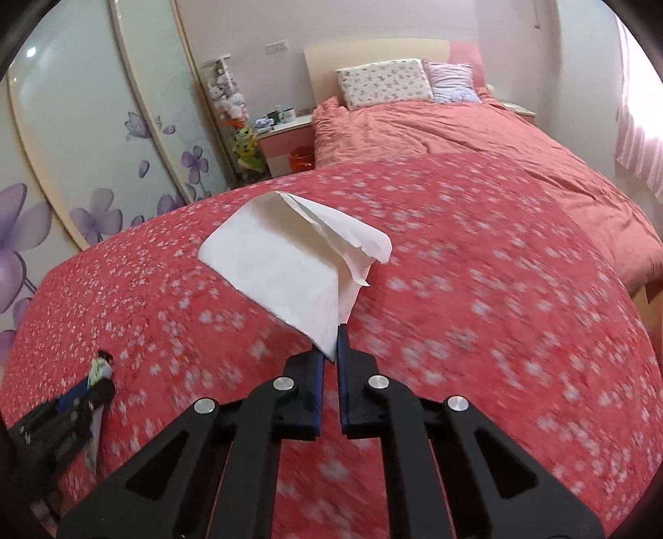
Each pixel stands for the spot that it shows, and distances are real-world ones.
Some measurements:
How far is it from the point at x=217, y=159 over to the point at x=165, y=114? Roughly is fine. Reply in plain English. I get 69 cm.
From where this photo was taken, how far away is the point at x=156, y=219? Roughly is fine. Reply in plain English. 34 cm from the camera.
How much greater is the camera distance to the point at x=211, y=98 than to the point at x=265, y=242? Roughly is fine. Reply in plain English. The point at x=211, y=98 is farther by 134 cm.
